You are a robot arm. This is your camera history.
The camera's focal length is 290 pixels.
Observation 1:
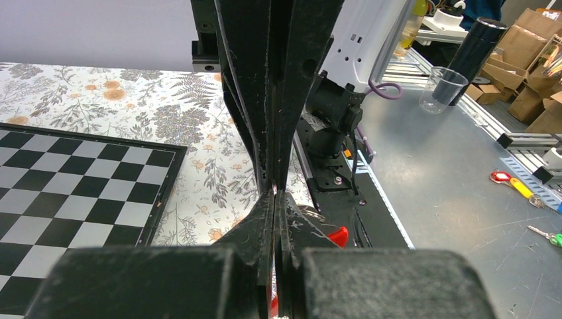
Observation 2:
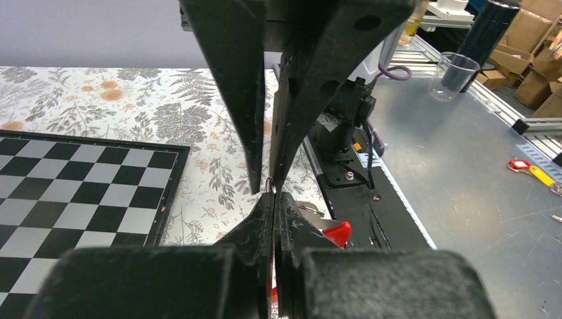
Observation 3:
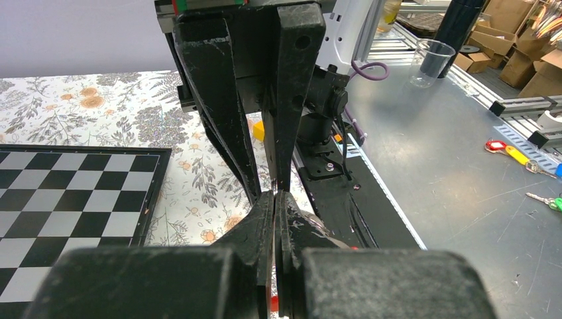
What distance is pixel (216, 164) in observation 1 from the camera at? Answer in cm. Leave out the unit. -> 48.1
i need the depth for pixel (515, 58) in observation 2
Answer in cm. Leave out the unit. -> 263.0
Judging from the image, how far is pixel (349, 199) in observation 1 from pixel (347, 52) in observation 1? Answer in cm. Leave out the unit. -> 22.6
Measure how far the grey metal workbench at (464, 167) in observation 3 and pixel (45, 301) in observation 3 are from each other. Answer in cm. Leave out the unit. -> 60.3
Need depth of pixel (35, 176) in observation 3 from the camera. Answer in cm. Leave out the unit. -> 39.1
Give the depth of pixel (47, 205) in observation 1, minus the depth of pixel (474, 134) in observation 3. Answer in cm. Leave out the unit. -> -23.5
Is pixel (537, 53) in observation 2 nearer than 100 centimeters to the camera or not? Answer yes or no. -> no
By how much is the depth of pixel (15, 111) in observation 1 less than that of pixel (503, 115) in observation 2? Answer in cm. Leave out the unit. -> 18.9
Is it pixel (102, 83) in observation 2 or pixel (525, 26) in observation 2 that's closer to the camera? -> pixel (102, 83) in observation 2
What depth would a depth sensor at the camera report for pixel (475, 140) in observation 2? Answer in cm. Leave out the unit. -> 59.6
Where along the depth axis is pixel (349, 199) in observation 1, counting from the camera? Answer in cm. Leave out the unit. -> 46.8
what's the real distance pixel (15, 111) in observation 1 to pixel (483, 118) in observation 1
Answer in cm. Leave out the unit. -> 103.4
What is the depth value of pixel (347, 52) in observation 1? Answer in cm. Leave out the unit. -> 40.8
